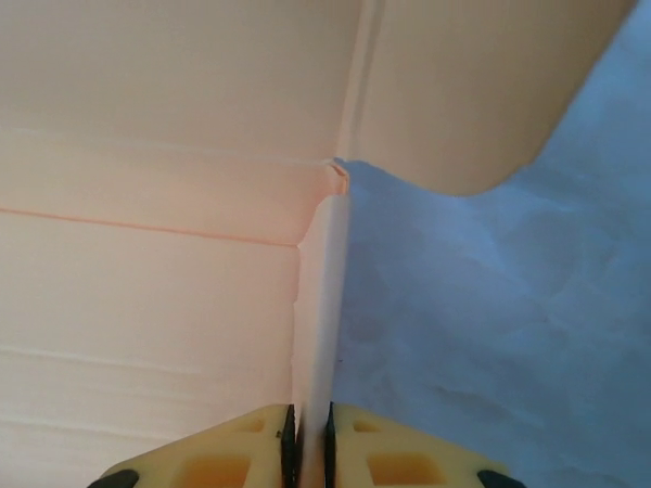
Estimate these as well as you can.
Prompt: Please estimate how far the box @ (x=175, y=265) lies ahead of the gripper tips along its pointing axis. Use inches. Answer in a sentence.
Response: Along the gripper's pointing direction, the box @ (x=175, y=265) lies ahead of the fingertips by 2.1 in.

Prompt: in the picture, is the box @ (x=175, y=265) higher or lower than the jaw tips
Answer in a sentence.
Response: In the picture, the box @ (x=175, y=265) appears higher than the jaw tips.

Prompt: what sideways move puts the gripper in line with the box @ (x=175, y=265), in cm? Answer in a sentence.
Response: With respect to the gripper tips, the lateral displacement of the box @ (x=175, y=265) is 4.2 cm to the left.

